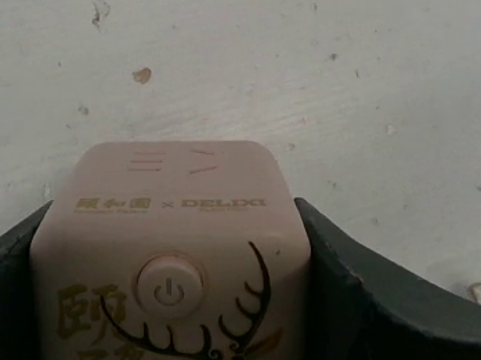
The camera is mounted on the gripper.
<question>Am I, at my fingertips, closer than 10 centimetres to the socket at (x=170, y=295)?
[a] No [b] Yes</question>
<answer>[b]</answer>
